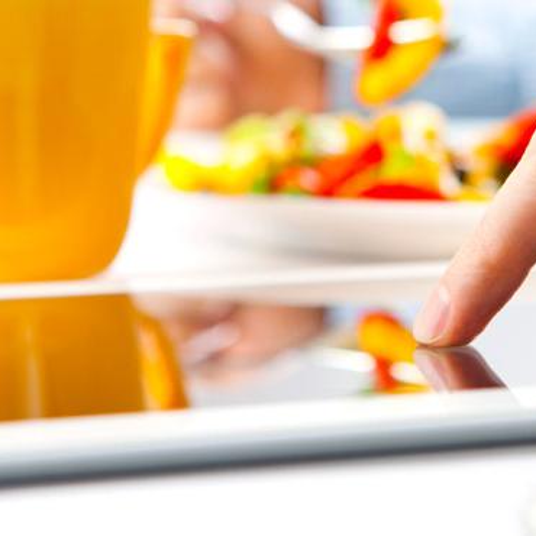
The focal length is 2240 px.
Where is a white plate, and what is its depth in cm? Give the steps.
Location: (323, 215)
Endpoints: (139, 199), (474, 226)
Size in pixels = sqrt((474 - 139)^2 + (226 - 199)^2) = 336 px
Actual size: about 15.9 cm
Depth = focal length * actual size / size in pixels = 2240 * 15.9 / 336 = 106.0 cm
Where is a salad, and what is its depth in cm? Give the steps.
Location: (354, 157)
Endpoints: (161, 162), (523, 151)
Size in pixels = sqrt((523 - 161)^2 + (162 - 151)^2) = 362 px
Actual size: about 19.9 cm
Depth = focal length * actual size / size in pixels = 2240 * 19.9 / 362 = 123.1 cm
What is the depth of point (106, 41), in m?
0.971
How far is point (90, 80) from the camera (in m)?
0.966
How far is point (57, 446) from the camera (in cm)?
66.6
